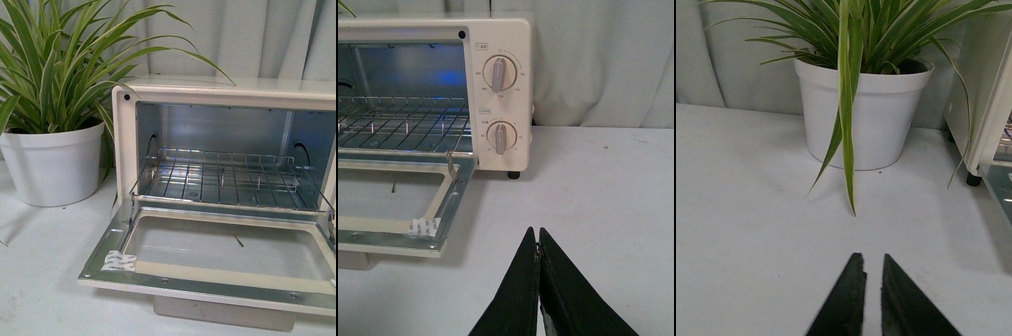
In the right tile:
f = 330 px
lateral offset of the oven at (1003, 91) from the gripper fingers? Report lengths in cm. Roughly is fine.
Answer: right by 17 centimeters
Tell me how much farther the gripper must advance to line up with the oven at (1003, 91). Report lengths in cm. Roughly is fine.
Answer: 28 centimeters
